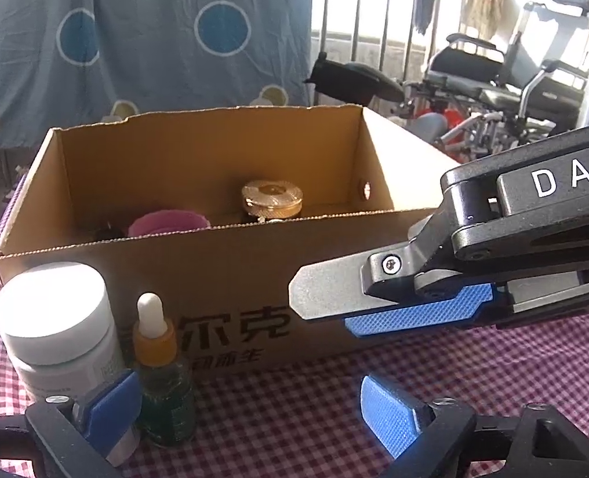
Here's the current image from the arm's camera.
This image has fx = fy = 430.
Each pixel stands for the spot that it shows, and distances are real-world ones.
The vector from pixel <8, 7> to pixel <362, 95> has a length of 1218 millimeters.
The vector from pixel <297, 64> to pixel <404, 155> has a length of 1368 millimeters.
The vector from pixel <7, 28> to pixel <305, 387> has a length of 1534 millimeters.
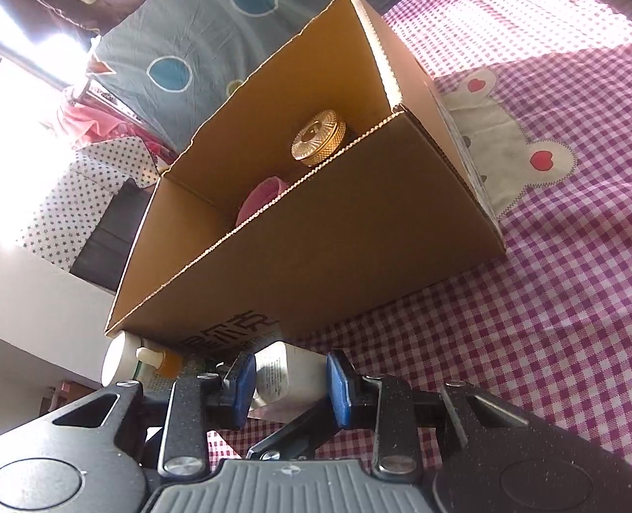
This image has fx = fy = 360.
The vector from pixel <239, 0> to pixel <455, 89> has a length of 1336 millimeters.
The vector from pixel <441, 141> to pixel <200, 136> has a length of 293 millimeters.
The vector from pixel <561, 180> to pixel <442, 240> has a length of 85 millimeters.
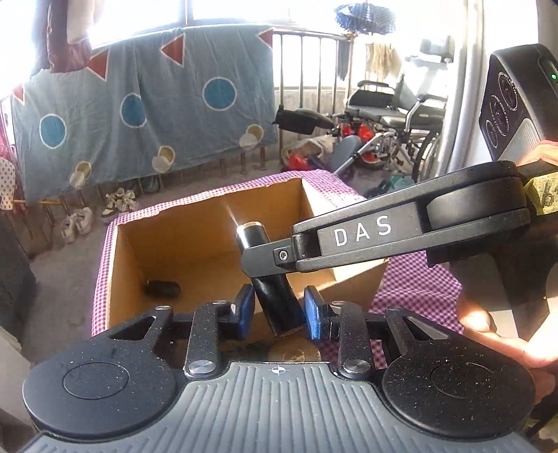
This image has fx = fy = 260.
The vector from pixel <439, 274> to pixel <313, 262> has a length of 363 millimeters.
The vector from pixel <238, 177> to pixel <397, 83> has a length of 1226 millimeters.
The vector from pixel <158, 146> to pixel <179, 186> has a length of 314 millimeters.
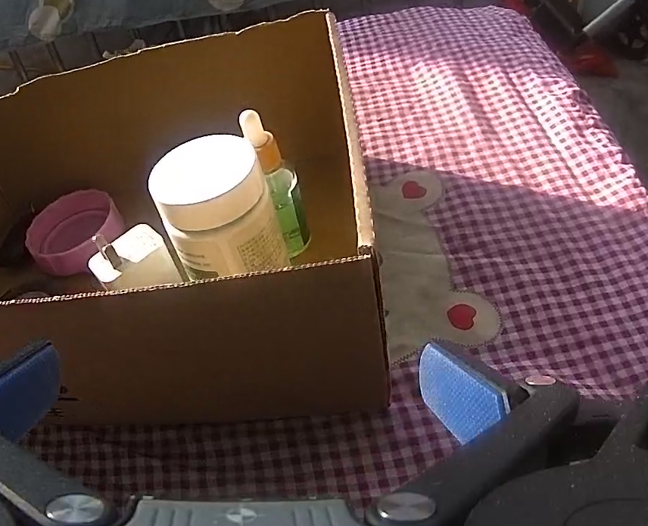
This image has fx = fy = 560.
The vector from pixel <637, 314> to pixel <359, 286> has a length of 175 millimeters.
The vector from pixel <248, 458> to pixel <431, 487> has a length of 205 millimeters.
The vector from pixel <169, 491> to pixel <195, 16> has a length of 1501 millimeters.
